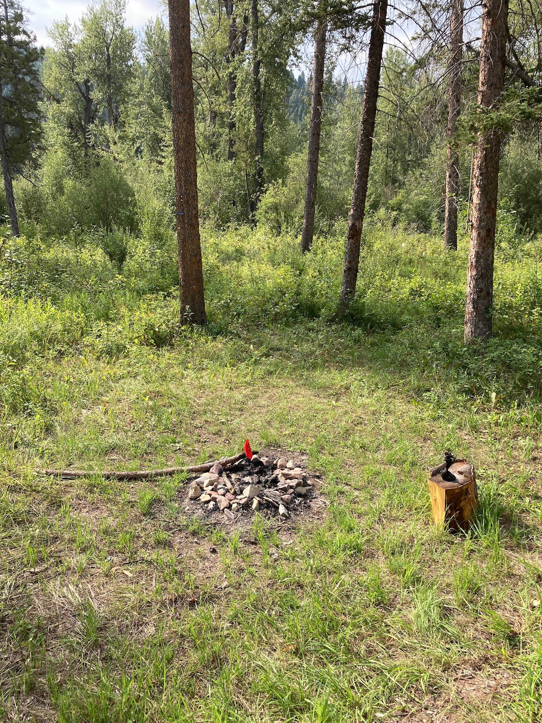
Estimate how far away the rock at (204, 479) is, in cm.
393.9
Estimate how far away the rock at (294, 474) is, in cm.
395.5
